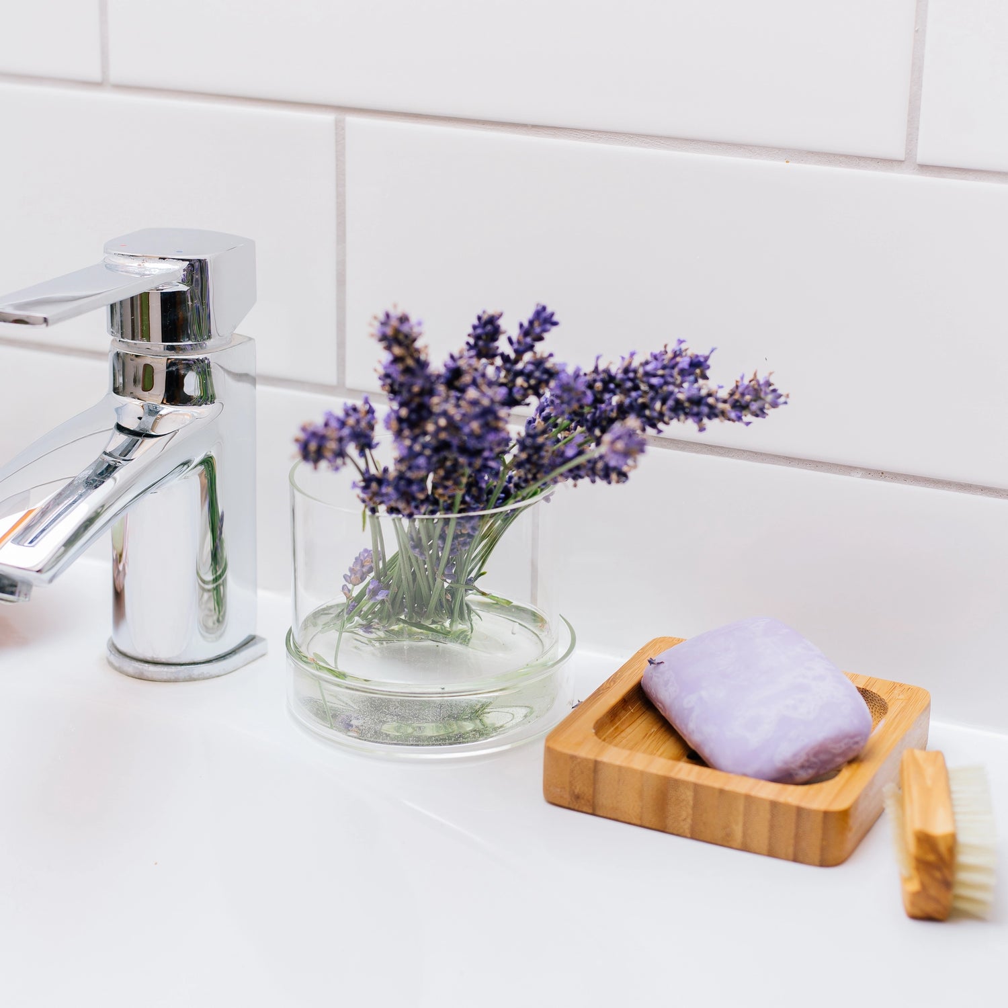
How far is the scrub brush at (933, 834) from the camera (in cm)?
77.9
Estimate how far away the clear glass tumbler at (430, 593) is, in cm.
84.6
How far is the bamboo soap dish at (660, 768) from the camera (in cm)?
81.5
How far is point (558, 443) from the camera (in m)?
0.805
